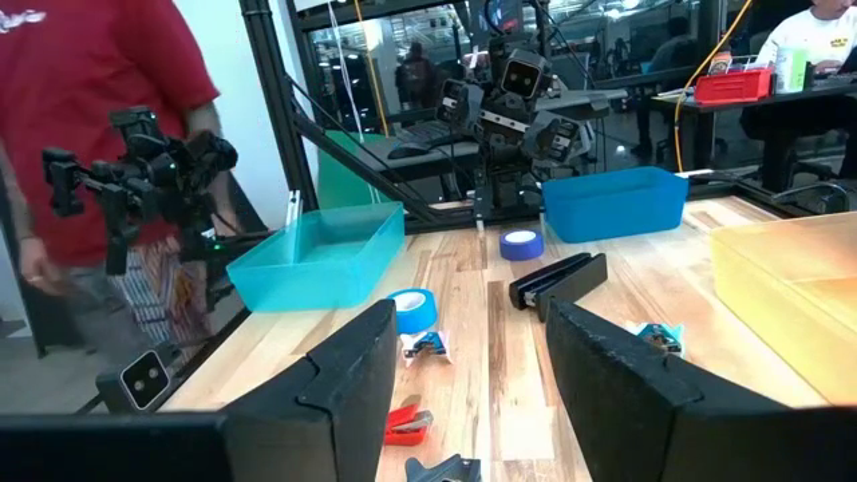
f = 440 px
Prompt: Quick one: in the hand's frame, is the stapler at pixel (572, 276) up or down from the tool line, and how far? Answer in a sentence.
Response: The TCP, moving up or down in the end effector's frame to center on the stapler at pixel (572, 276), needs to go 146 mm down.

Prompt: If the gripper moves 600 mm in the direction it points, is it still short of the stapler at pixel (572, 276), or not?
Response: No

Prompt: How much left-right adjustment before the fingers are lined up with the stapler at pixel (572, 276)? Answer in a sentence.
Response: Measured left/right from the fingertips, the stapler at pixel (572, 276) sits 137 mm right.

